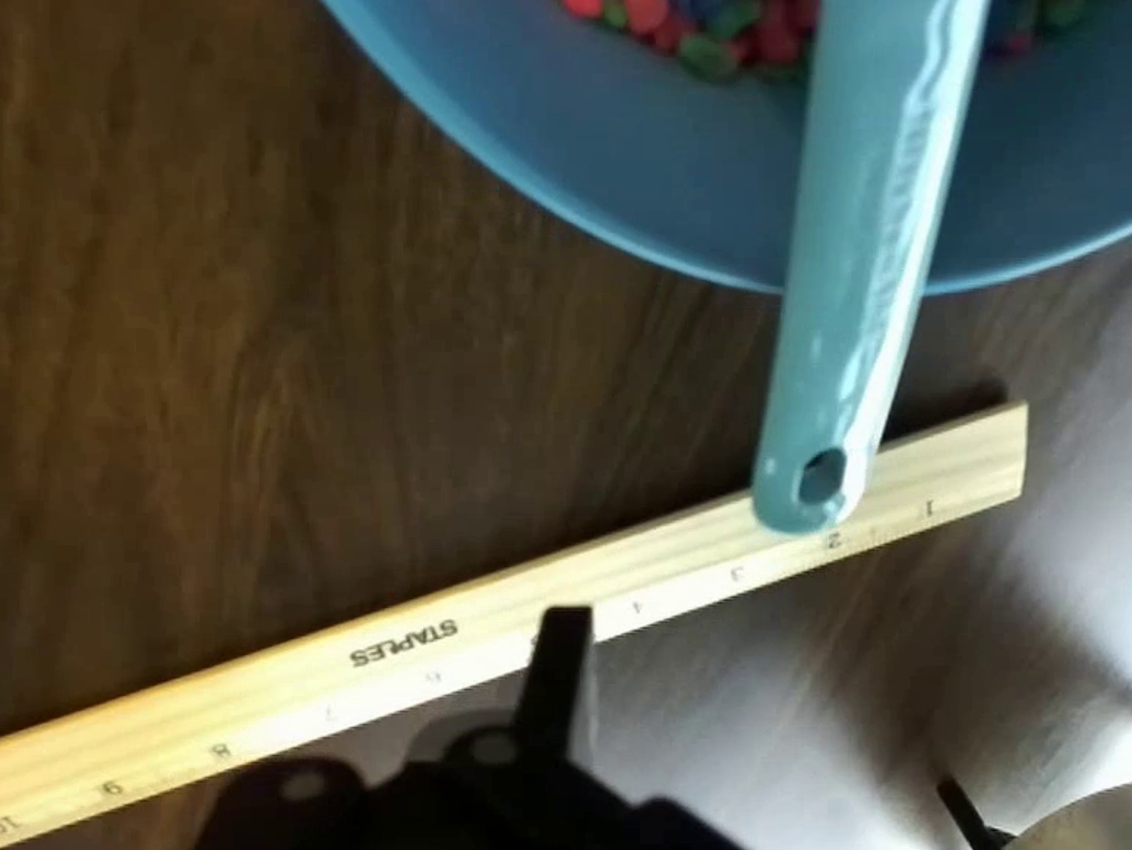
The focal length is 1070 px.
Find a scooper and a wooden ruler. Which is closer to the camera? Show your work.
Scooper: at (872, 279), depth ≈ 13.6 cm
Wooden ruler: at (387, 641), depth ≈ 24.4 cm
Comparison: 13.6 < 24.4
Answer: scooper
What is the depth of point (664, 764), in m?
0.306
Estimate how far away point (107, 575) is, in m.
0.218
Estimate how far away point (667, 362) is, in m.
0.225
